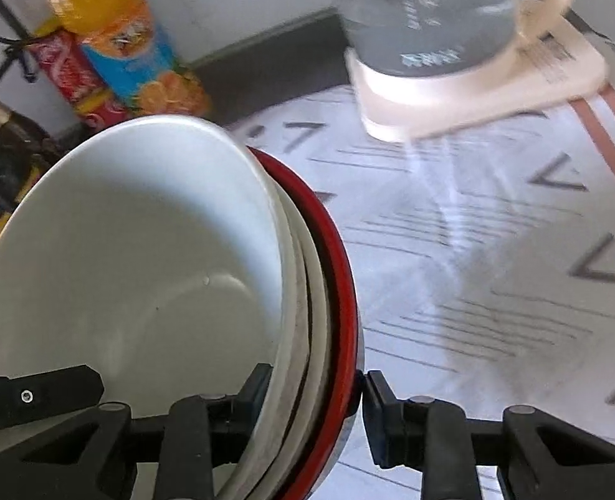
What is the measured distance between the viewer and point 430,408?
0.300ft

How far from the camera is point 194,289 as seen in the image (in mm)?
189

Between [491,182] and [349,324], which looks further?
[491,182]

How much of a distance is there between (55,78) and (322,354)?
19.62 inches

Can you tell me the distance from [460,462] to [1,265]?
0.579 ft

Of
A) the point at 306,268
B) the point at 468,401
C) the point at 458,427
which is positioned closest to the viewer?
the point at 458,427

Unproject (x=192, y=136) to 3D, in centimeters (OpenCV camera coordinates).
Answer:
(-3.7, -3.6, 14.3)

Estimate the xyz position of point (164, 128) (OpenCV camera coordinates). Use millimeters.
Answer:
(-48, -41, 146)

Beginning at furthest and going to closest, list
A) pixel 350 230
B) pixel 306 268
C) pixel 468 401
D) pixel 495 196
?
pixel 350 230 > pixel 495 196 > pixel 468 401 > pixel 306 268

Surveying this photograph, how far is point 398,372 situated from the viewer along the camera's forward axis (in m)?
0.28

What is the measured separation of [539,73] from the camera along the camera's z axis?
343mm

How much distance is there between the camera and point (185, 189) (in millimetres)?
166

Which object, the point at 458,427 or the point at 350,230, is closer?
the point at 458,427

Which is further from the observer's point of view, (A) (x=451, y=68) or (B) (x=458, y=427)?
(A) (x=451, y=68)

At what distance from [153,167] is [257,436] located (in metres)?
0.11

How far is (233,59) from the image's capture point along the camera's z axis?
511mm

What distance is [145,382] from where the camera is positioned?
0.582 ft

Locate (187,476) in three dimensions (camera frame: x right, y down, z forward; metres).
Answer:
(-0.019, 0.035, 0.063)

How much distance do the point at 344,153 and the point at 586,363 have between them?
264 mm

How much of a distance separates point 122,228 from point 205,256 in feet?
0.12

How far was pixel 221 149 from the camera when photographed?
0.446 feet

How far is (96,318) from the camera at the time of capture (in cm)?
18.2

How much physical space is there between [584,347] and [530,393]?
4.5 centimetres
